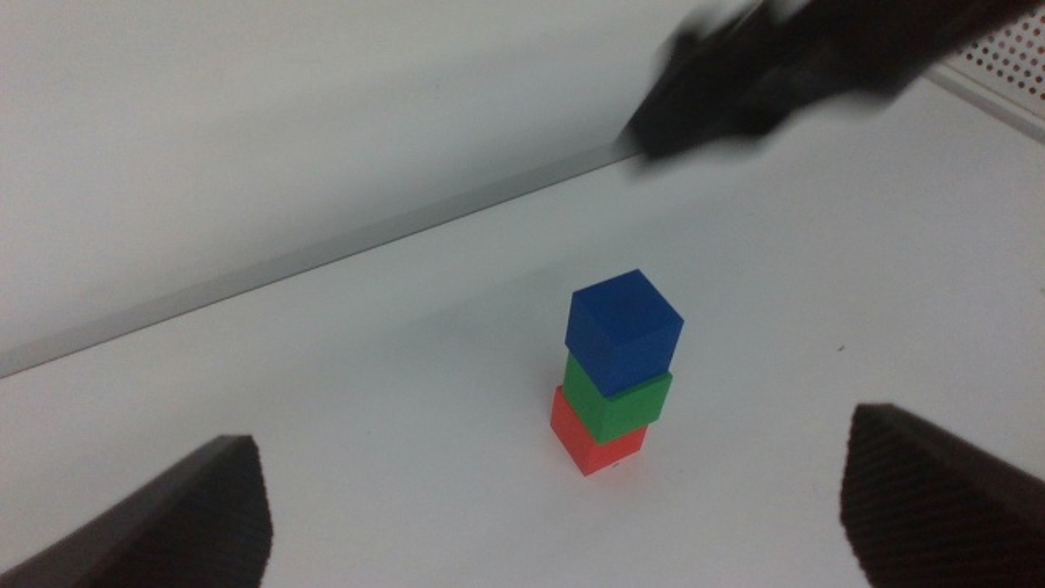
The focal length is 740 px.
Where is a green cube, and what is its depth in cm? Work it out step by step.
Position in the image: (614, 415)
Edge pixels: (565, 395), (660, 413)
Size in the image = √((660 - 565)² + (413 - 395)²) = 97 px
Physical size ≈ 6.4 cm
Distance from the camera = focal length · physical size / size in the image = 740 · 6.4 / 97 = 48.8 cm
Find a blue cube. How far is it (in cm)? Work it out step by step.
Position in the image: (626, 324)
Edge pixels: (590, 285), (655, 375)
Size in the image = √((655 - 590)² + (375 - 285)²) = 111 px
Physical size ≈ 7.2 cm
Distance from the camera = focal length · physical size / size in the image = 740 · 7.2 / 111 = 48.0 cm
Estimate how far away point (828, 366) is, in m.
0.603
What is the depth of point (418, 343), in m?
0.603
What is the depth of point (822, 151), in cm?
79.7
